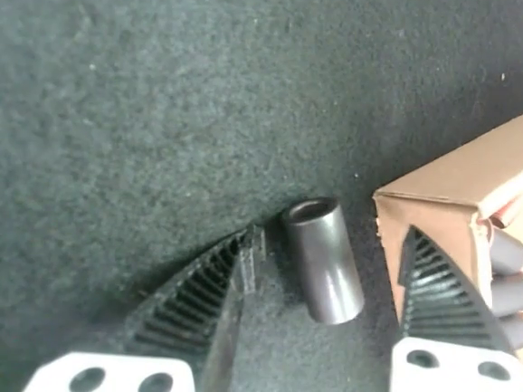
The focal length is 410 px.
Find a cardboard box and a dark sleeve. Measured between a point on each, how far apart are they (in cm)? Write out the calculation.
Cardboard box: pixel (470, 184), depth: about 14.9 cm
Dark sleeve: pixel (325, 265), depth: about 12.9 cm
Offset across the image: about 6.0 cm
Depth offset = 14.9 - 12.9 = 2.0 cm
Total distance = sqrt(offset across the image^2 + depth offset^2) = sqrt(6.0^2 + 2.0^2) = 6.3 cm
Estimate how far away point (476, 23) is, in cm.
18.8
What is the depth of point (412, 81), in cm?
16.8
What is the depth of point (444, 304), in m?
0.095
